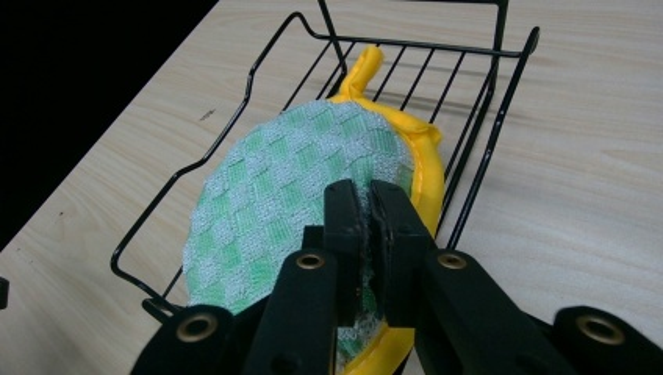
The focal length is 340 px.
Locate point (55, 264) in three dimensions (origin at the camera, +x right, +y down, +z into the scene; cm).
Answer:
(-21.5, 6.1, 26.4)

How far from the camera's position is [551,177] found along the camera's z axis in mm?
174

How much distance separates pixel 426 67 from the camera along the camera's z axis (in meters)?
0.235

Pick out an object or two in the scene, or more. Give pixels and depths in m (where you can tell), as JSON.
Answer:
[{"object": "black wire basket", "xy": [258, 74]}, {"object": "round pot holder", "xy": [297, 203], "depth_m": 0.121}]

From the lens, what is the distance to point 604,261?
0.490 feet

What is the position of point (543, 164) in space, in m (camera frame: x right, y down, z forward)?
(0.112, -0.012, 0.178)

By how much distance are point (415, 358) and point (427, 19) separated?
0.767ft

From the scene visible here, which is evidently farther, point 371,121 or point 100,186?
point 100,186

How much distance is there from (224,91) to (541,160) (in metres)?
0.247

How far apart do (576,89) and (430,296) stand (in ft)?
0.622

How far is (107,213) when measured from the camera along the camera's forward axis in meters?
0.273

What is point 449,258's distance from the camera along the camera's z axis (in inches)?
2.87

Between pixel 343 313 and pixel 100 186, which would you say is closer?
pixel 343 313

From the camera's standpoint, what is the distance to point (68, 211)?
291mm

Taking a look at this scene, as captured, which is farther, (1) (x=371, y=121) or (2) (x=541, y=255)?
(2) (x=541, y=255)

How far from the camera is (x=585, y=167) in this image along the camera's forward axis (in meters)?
0.171

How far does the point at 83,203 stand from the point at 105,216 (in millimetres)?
36

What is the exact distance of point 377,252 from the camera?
0.085 meters
